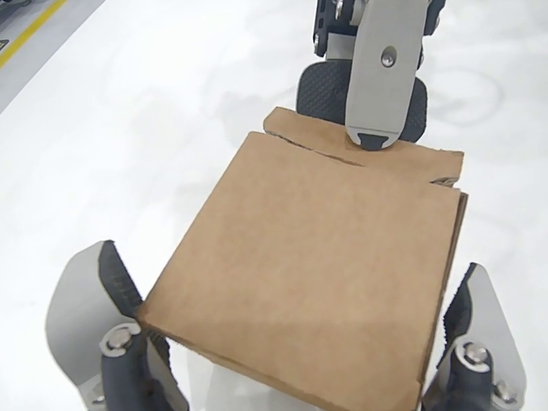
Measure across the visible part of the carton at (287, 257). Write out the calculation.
True size ≈ 8.2 cm
Opposite edges: (185, 232), (443, 296)
Apparent size = √((443 - 185)² + (296 - 232)²) = 266 px
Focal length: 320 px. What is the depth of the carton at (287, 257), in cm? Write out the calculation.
Distance = focal length · true size / apparent size = 320 · 8.2 / 266 = 9.9 cm
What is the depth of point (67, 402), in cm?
15.3
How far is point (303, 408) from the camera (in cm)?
14.9
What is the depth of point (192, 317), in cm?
8.8
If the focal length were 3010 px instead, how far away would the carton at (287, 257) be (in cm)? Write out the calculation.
Distance = focal length · true size / apparent size = 3010 · 8.2 / 266 = 92.8 cm
